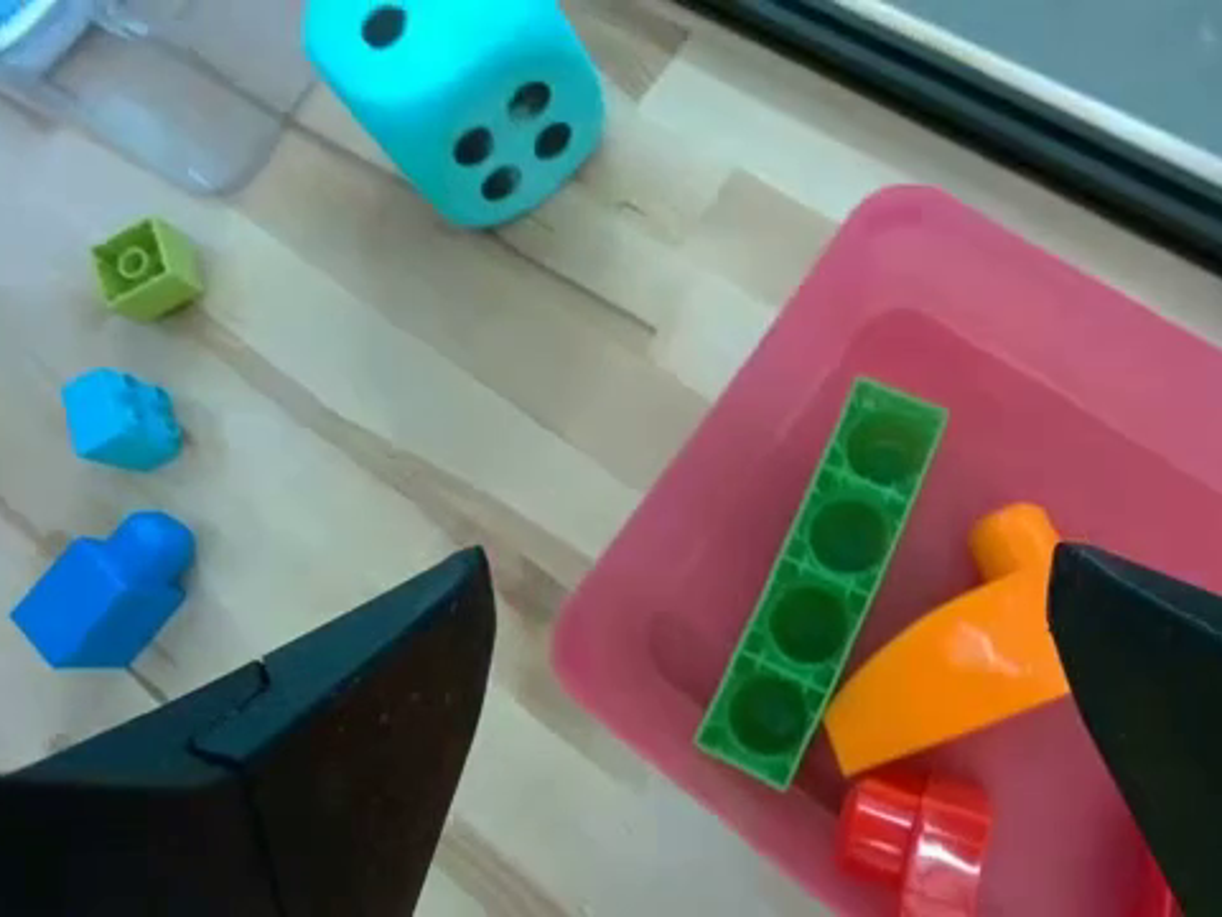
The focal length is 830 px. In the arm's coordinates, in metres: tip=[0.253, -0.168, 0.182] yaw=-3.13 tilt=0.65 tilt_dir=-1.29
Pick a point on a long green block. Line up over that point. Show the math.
Long green block: pixel (787, 661)
Going straight down, the gripper lands at: (846, 642)
Offset right in the picture ≈ -0.018 m
Offset up in the picture ≈ -0.006 m
Picture right, in the arm's axes = (cos(yaw), sin(yaw)) = (cos(-3.13), sin(-3.13)) = (-1.000, -0.012)
Picture up, in the arm's axes = (-sin(yaw), cos(yaw)) = (0.012, -1.000)
Move = offset right × picture right + offset up × picture up = -0.018 × (-1.000, -0.012) + (-0.006) × (0.012, -1.000) = (0.018, 0.006) m
Goal = tip + move = (0.253, -0.168) + (0.018, 0.006) = (0.271, -0.162) m
Length of the move = √(0.018² + 0.006²) = 0.019 m
Lined up already (within 0.02 m)? 0.019 < 0.02, so yes
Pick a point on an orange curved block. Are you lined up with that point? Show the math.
Orange curved block: pixel (968, 671)
Going straight down, the gripper lands at: (846, 642)
Offset right in the picture ≈ 0.036 m
Offset up in the picture ≈ -0.009 m
Picture right, in the arm's axes = (cos(yaw), sin(yaw)) = (cos(-3.13), sin(-3.13)) = (-1.000, -0.012)
Picture up, in the arm's axes = (-sin(yaw), cos(yaw)) = (0.012, -1.000)
Move = offset right × picture right + offset up × picture up = 0.036 × (-1.000, -0.012) + (-0.009) × (0.012, -1.000) = (-0.036, 0.009) m
Goal = tip + move = (0.253, -0.168) + (-0.036, 0.009) = (0.217, -0.159) m
Length of the move = √((-0.036)² + 0.009²) = 0.037 m
Lined up (within 0.02 m)? 0.037 ≥ 0.02, so no
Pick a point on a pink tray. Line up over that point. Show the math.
Pink tray: pixel (1190, 469)
Going straight down, the gripper lands at: (846, 642)
Offset right in the picture ≈ 0.120 m
Offset up in the picture ≈ 0.059 m
Picture right, in the arm's axes = (cos(yaw), sin(yaw)) = (cos(-3.13), sin(-3.13)) = (-1.000, -0.012)
Picture up, in the arm's axes = (-sin(yaw), cos(yaw)) = (0.012, -1.000)
Move = offset right × picture right + offset up × picture up = 0.120 × (-1.000, -0.012) + 0.059 × (0.012, -1.000) = (-0.119, -0.060) m
Goal = tip + move = (0.253, -0.168) + (-0.119, -0.060) = (0.134, -0.228) m
Length of the move = √((-0.119)² + (-0.060)²) = 0.133 m
Lined up already (within 0.02 m)? 0.133 ≥ 0.02, so no
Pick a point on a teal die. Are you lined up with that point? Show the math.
Teal die: pixel (467, 80)
Going straight down, the gripper lands at: (846, 642)
Offset right in the picture ≈ -0.115 m
Offset up in the picture ≈ 0.181 m
Picture right, in the arm's axes = (cos(yaw), sin(yaw)) = (cos(-3.13), sin(-3.13)) = (-1.000, -0.012)
Picture up, in the arm's axes = (-sin(yaw), cos(yaw)) = (0.012, -1.000)
Move = offset right × picture right + offset up × picture up = -0.115 × (-1.000, -0.012) + 0.181 × (0.012, -1.000) = (0.117, -0.180) m
Goal = tip + move = (0.253, -0.168) + (0.117, -0.180) = (0.370, -0.348) m
Length of the move = √(0.117² + (-0.180)²) = 0.215 m
Lined up (within 0.02 m)? 0.215 ≥ 0.02, so no
